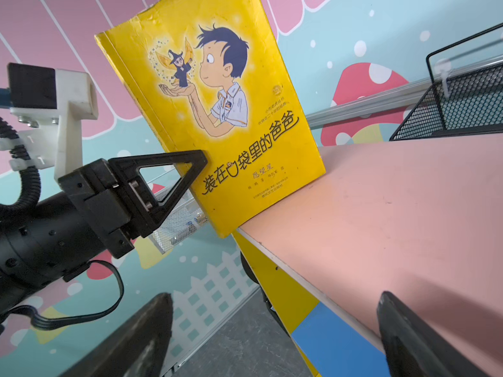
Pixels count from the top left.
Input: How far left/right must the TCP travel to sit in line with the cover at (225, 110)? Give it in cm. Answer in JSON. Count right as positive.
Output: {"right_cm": -5.5}
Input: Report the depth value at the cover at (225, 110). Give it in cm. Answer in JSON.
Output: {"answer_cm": 22.8}
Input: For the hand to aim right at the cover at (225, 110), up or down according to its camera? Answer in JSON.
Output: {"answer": "up"}
